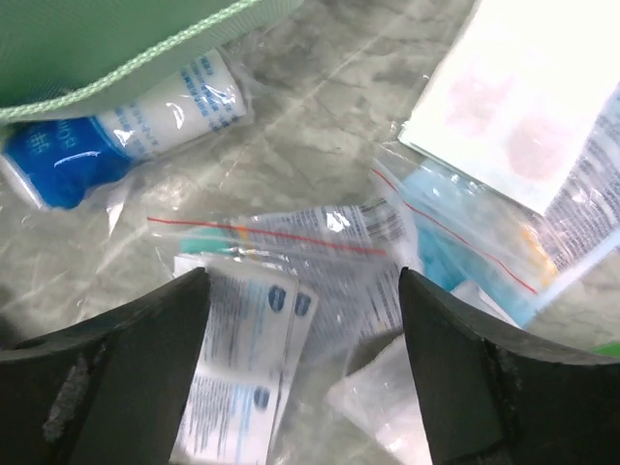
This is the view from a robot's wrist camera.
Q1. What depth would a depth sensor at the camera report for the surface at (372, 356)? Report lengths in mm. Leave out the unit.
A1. 187

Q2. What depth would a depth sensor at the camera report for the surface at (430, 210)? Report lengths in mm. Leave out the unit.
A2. 165

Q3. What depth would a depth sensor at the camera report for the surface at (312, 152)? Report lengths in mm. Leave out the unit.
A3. 161

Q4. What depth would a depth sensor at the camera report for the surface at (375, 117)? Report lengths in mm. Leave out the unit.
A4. 160

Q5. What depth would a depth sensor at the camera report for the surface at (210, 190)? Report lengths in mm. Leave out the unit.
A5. 162

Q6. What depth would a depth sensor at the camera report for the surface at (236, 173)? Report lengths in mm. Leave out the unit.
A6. 161

